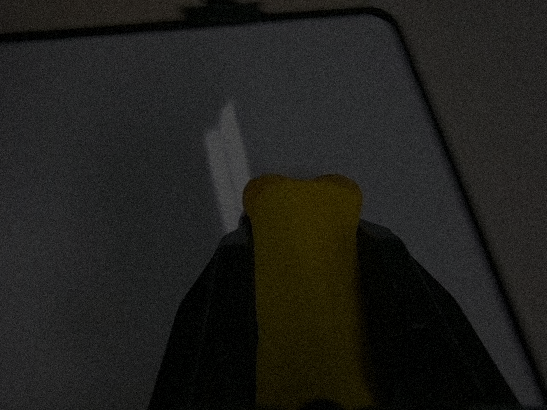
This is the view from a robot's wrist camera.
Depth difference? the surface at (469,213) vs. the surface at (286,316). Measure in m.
Just about 0.046 meters.
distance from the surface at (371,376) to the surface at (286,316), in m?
About 0.022 meters apart.
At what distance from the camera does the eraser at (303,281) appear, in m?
Close to 0.081 meters.
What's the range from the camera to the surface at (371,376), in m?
The camera is 0.074 meters from the surface at (371,376).
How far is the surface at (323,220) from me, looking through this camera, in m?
Looks like 0.089 meters.
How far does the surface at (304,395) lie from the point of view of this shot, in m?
I'd estimate 0.071 meters.
